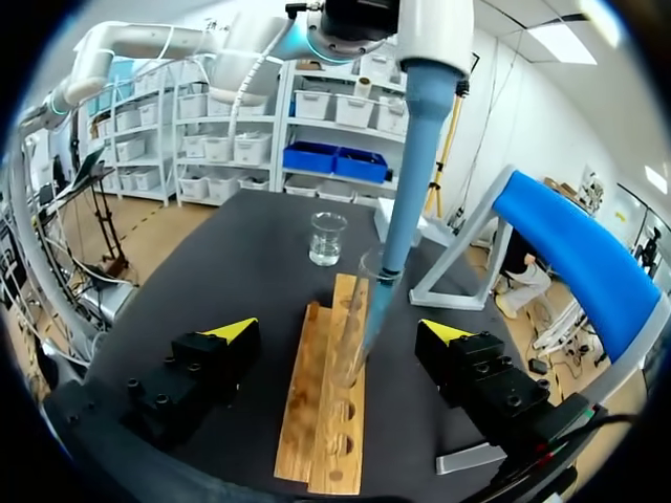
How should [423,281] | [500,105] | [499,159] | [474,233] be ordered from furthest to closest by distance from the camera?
[499,159] > [500,105] > [423,281] > [474,233]

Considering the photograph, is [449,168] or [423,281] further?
[449,168]

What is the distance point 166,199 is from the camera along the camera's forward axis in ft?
6.256

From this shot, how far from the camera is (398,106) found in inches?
53.38

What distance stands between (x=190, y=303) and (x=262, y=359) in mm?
151

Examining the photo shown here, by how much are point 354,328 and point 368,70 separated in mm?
1845

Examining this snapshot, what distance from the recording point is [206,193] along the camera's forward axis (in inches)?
76.21

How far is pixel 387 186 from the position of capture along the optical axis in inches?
70.86

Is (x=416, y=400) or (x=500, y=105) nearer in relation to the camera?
(x=416, y=400)

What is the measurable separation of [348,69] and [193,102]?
1424 mm

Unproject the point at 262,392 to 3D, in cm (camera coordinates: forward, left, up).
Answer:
(20.2, 8.9, -17.1)

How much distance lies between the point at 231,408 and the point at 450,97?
12.15 inches

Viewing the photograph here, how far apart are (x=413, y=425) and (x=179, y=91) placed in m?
3.004

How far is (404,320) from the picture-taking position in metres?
0.333

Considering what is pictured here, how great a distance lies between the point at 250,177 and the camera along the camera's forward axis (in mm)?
1997

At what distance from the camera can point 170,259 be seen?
34.2cm

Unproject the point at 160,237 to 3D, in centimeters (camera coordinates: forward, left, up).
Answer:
(151.0, 161.1, 6.7)

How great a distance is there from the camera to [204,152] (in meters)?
1.628

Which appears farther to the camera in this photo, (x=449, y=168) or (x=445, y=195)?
(x=445, y=195)

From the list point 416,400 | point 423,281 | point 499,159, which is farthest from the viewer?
point 499,159

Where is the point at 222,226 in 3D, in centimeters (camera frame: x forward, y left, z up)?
(46.7, 27.5, 4.2)

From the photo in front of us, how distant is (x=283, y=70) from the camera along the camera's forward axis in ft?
4.237

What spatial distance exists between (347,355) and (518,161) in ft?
10.140
